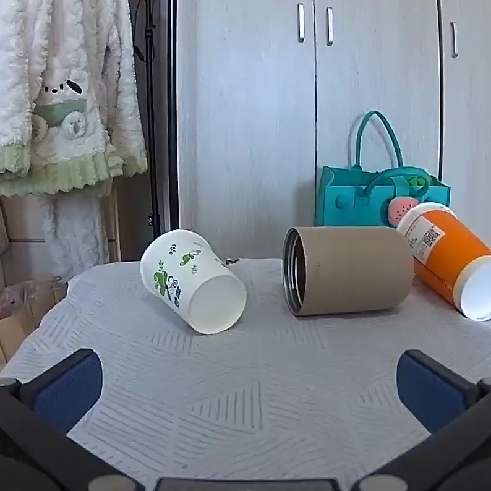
Query: Which vertical edge of the frame is not the closest one to the orange cup at (453, 261), left or right?
Result: Left
Query: Tap the tan cup at (336, 269) on its left side, camera view. Does the tan cup at (336, 269) end up farther or closer, relative to the orange cup at (453, 261)?
Result: Closer
